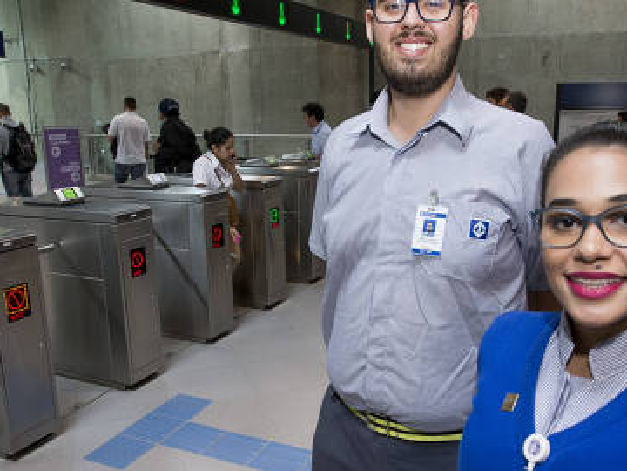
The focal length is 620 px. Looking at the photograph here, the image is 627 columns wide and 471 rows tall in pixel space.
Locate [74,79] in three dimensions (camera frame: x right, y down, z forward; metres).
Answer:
(-5.25, -3.42, 13.99)

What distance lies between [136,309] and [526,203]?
288cm

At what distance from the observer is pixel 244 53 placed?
11174 mm

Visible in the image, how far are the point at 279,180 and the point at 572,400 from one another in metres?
4.53

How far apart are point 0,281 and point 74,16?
1246 cm

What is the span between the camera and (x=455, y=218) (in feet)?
3.83

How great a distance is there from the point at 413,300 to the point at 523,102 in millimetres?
4677

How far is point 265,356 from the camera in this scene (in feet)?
13.4

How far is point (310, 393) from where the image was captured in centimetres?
351

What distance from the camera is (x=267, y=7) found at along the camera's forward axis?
18.7 ft

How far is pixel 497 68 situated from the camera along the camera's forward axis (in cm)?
964

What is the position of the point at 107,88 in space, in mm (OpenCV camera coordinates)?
(-4374, -3126, 13488)

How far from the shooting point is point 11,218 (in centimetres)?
386

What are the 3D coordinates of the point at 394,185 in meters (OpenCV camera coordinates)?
(0.16, -0.10, 1.23)

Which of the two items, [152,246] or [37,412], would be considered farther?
[152,246]

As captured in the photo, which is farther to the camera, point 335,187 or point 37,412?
point 37,412

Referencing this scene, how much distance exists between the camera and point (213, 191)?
429 centimetres

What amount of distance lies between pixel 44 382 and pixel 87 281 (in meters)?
0.74

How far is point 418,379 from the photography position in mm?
1165

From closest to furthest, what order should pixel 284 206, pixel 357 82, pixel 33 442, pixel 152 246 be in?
pixel 33 442, pixel 152 246, pixel 284 206, pixel 357 82

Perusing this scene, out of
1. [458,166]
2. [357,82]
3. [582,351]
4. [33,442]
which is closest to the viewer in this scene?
[582,351]

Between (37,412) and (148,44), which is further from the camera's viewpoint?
(148,44)

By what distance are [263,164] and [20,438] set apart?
3744 mm
